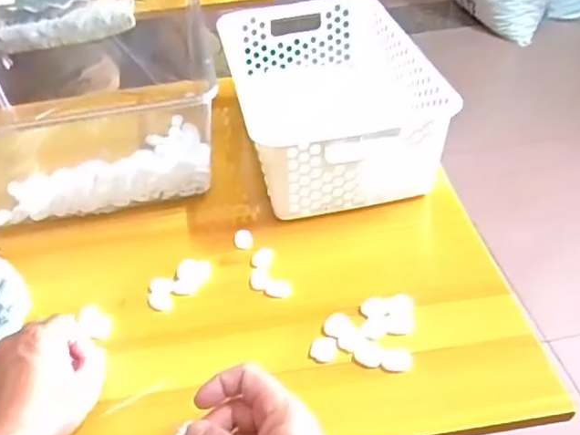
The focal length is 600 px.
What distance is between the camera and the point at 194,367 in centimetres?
50.4

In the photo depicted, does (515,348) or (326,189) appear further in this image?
(326,189)

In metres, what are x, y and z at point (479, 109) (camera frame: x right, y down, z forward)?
(0.705, -0.400, 2.263)

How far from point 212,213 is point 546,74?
182.7cm

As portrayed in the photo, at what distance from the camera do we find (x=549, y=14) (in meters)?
2.032

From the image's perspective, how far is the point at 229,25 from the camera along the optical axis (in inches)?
30.17

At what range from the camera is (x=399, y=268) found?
0.594 m

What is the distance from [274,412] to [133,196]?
33.4 cm

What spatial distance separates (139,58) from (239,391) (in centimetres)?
110.0

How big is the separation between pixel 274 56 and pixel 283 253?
318 millimetres

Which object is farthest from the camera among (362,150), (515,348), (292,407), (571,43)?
(571,43)

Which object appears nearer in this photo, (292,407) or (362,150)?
(292,407)

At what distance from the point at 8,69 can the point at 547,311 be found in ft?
3.862

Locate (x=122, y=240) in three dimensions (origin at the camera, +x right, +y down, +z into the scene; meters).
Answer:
(-0.178, 0.024, 0.628)

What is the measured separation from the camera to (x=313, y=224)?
25.31 inches

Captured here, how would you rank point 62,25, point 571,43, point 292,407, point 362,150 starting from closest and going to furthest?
point 292,407
point 362,150
point 62,25
point 571,43

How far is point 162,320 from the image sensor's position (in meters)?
0.545

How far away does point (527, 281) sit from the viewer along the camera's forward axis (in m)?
1.333

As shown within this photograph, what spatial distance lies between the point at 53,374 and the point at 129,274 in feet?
0.557

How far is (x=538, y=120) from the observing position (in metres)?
2.180

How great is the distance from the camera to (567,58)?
2.063 metres

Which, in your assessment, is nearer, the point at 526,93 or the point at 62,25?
the point at 62,25

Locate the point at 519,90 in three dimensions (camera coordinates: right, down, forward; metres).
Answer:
(0.821, -0.453, 2.179)
